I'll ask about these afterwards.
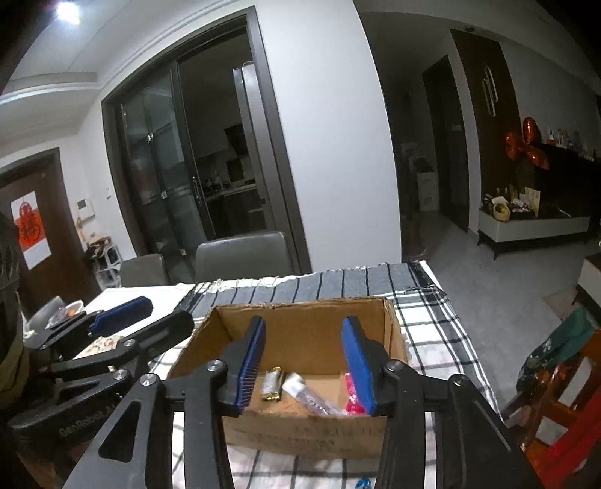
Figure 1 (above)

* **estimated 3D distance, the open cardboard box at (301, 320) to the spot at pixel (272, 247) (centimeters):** 45.1
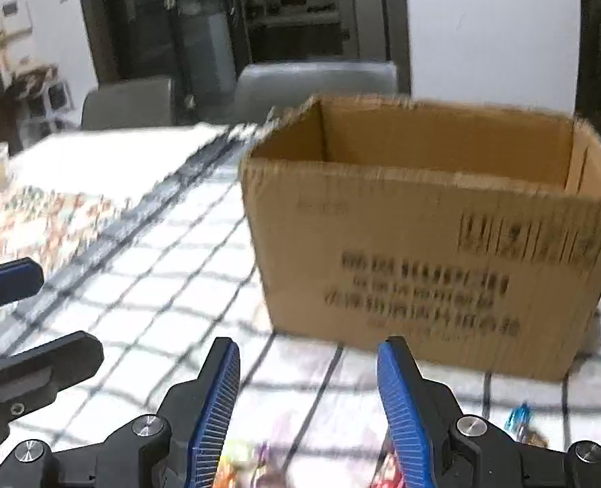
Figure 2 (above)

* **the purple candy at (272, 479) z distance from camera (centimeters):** 22.3
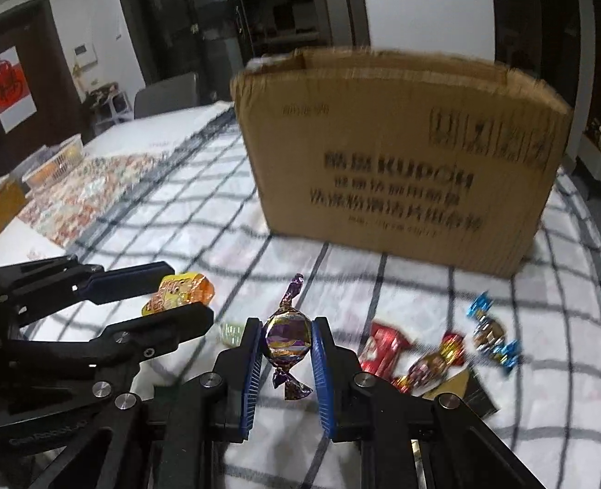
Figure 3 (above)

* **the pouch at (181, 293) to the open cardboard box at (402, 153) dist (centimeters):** 15.2
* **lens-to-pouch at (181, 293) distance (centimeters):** 13.5
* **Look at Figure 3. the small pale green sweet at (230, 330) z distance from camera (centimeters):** 20.3
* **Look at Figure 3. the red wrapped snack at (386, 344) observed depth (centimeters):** 16.3
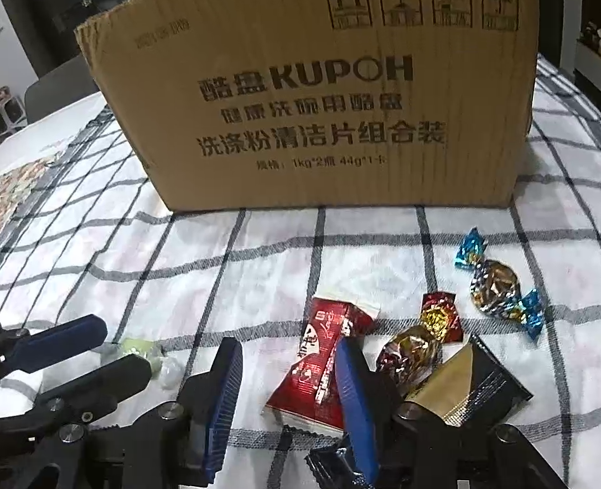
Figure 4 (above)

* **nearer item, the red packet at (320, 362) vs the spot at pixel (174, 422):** spot at pixel (174, 422)
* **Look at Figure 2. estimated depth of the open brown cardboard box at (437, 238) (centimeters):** 21.7
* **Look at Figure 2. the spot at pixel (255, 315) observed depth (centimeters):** 34.8
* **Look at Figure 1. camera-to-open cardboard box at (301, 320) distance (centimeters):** 28.2
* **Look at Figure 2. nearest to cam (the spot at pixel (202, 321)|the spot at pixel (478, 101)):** spot at pixel (202, 321)
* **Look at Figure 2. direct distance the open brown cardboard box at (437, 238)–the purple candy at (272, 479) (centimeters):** 17.3
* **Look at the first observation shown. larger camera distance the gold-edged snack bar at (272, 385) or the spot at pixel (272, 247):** spot at pixel (272, 247)
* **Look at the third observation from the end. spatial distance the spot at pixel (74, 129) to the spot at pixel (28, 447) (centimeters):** 227.8
